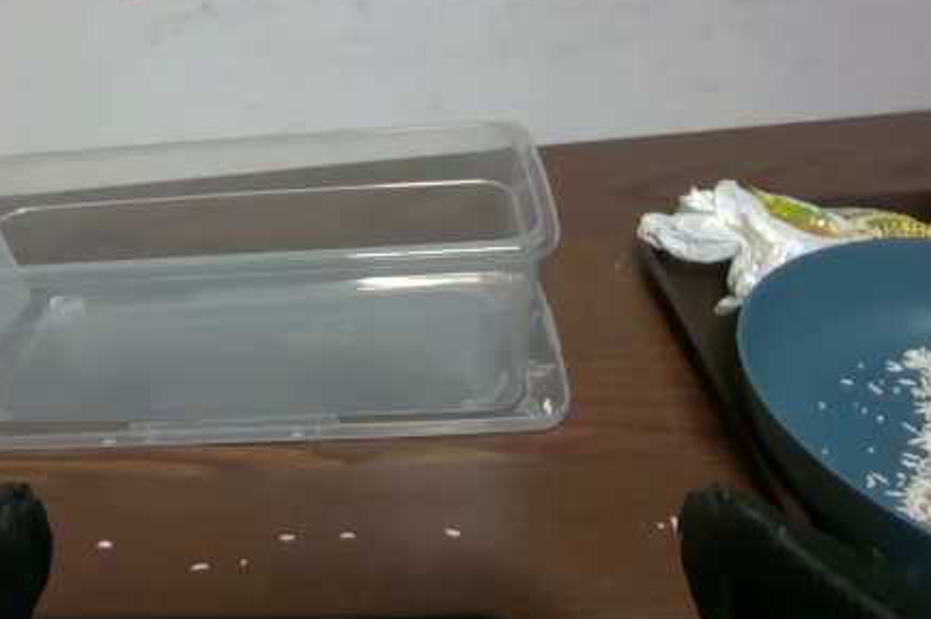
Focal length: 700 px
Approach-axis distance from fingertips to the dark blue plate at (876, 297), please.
22.6 cm
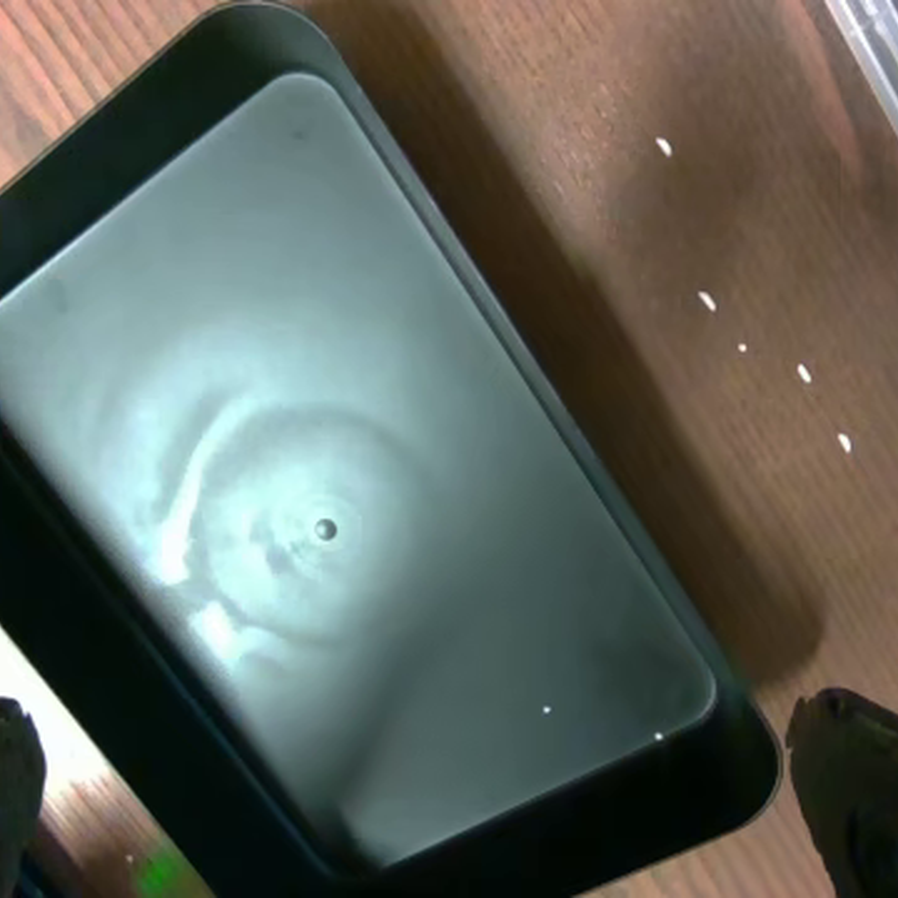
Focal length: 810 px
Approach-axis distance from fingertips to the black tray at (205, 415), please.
17.7 cm
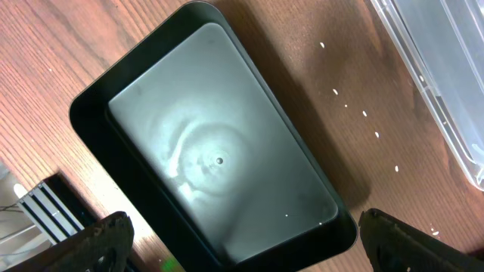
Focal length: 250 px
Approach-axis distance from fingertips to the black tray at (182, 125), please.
17.8 cm
